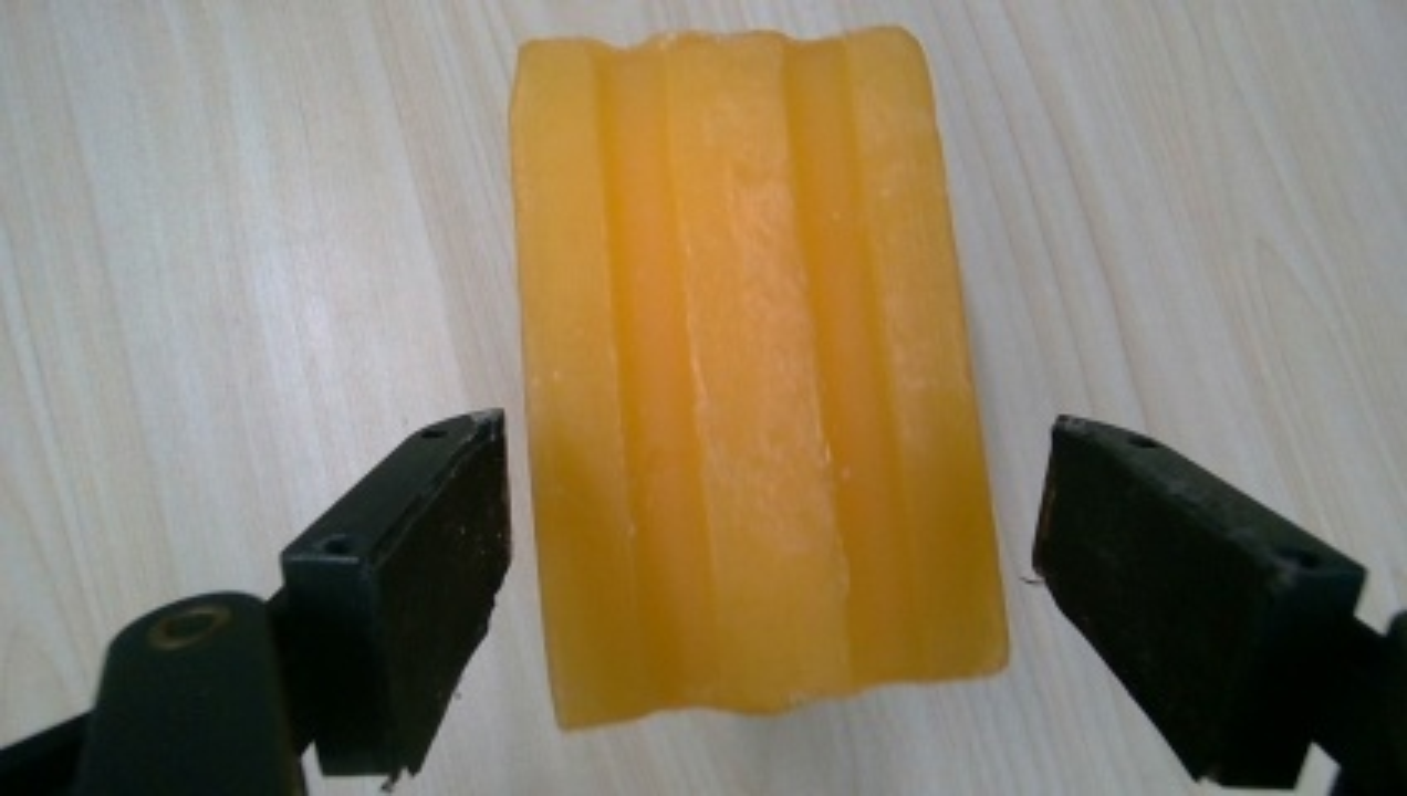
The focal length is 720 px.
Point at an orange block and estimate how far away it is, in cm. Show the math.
Location: (764, 502)
Endpoints: (529, 387), (968, 347)
Size in the image = √((968 - 529)² + (387 - 347)²) = 441 px
Actual size ≈ 6.8 cm
Depth = focal length × actual size / size in the image = 720 × 6.8 / 441 = 11.1 cm
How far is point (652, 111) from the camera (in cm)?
11.5
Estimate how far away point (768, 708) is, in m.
0.11
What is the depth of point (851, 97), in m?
0.12
